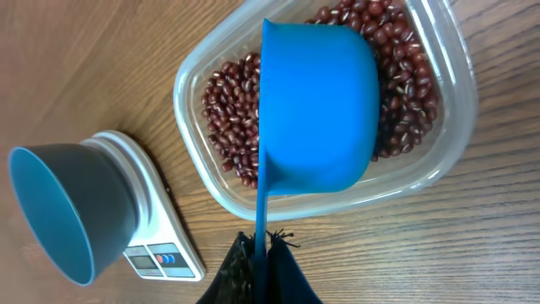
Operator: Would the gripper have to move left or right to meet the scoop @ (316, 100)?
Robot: right
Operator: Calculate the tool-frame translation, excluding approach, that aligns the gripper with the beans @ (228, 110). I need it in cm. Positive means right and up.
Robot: -2.6, 2.1
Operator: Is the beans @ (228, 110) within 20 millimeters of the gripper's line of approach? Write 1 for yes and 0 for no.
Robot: 0
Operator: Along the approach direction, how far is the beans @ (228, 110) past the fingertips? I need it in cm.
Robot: 10.1
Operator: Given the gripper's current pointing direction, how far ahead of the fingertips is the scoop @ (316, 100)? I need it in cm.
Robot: 2.6
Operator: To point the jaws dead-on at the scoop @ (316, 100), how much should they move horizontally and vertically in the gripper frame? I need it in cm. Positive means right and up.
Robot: 1.8, 4.6
